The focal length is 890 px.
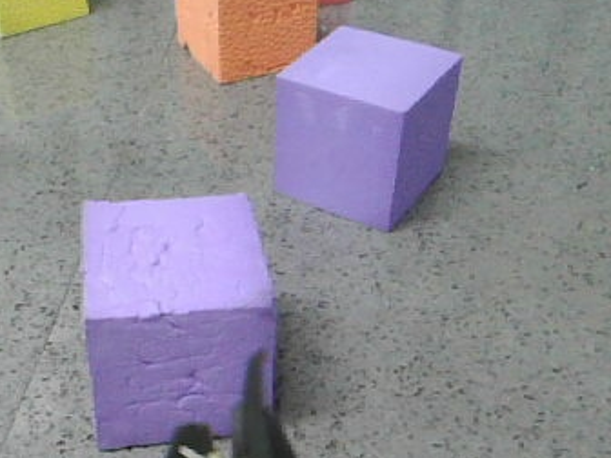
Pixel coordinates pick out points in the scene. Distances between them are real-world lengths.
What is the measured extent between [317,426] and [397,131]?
0.125m

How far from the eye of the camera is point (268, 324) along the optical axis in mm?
272

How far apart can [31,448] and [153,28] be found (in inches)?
12.92

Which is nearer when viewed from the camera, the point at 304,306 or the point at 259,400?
the point at 259,400

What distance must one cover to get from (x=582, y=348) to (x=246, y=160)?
177 mm

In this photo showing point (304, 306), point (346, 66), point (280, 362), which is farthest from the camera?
point (346, 66)

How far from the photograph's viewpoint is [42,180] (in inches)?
16.32

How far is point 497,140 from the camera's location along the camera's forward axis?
460 mm

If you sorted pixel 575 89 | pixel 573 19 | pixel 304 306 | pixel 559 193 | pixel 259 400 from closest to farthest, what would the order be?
pixel 259 400 → pixel 304 306 → pixel 559 193 → pixel 575 89 → pixel 573 19

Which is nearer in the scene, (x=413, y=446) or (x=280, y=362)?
(x=413, y=446)

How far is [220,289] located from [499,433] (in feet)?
0.361

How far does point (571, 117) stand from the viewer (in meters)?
0.481

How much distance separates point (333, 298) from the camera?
359mm

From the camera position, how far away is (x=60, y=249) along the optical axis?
0.374 metres

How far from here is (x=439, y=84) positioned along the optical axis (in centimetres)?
38.3

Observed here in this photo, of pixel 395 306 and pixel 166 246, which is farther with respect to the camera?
pixel 395 306

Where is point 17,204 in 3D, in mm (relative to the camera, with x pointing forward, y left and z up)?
(399, 131, 11)

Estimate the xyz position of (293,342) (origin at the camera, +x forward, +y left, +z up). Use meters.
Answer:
(0.338, 0.004, -0.043)

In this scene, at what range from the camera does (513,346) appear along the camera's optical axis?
344mm

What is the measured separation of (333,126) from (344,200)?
0.036 m

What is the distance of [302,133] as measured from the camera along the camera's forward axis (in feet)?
1.275

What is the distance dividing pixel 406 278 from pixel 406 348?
40 millimetres

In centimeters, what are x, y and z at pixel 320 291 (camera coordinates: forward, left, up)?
(36.2, -0.6, -2.5)
